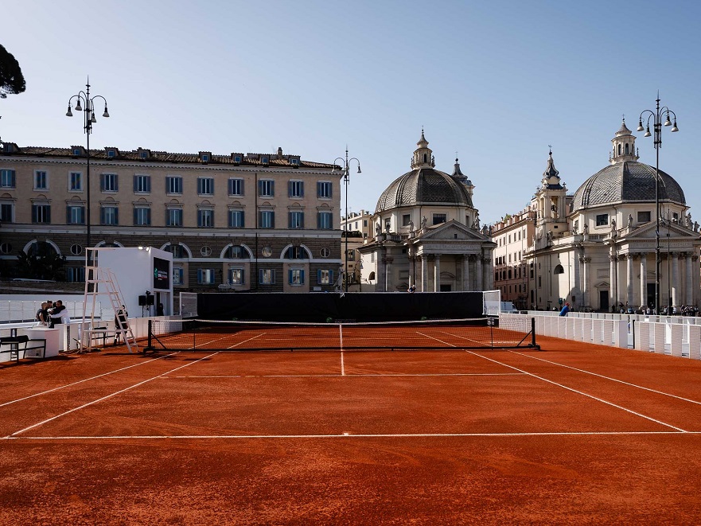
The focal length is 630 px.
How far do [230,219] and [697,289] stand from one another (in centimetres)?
5805

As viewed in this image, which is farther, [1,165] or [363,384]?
[1,165]

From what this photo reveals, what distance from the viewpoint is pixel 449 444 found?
965 centimetres

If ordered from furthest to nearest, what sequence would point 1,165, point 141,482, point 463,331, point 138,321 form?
point 1,165
point 463,331
point 138,321
point 141,482

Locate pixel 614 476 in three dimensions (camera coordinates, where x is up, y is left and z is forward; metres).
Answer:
(-2.69, -3.33, 7.91)

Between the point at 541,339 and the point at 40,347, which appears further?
the point at 541,339

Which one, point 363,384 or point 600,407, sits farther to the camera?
point 363,384

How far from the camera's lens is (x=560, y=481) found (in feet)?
25.4

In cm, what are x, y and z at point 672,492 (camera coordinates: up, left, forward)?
(-267, -375, 728)

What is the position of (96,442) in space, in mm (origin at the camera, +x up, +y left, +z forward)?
(-2789, 3934, 9918)

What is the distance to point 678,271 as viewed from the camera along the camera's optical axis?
7767cm

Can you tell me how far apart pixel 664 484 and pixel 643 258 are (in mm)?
76845

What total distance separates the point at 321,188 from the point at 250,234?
8671 millimetres

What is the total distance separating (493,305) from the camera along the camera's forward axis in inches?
1767

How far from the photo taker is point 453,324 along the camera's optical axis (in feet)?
155

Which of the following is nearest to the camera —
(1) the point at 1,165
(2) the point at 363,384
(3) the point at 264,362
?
(2) the point at 363,384

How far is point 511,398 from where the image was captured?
13.8m

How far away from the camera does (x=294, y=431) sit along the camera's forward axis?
10.7m

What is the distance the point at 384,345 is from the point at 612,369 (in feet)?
36.8

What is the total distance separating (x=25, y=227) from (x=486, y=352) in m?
50.9

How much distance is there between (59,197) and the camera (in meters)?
61.2

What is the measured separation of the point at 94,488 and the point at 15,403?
7.16 metres

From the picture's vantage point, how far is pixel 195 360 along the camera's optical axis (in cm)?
2240
